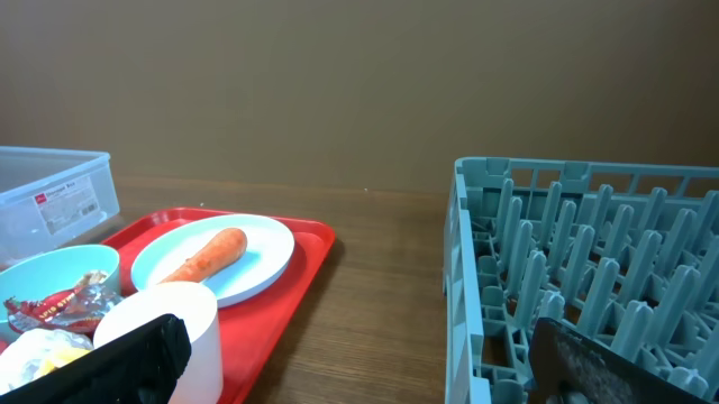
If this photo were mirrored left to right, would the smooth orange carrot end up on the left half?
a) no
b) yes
a
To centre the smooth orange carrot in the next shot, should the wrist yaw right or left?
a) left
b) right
a
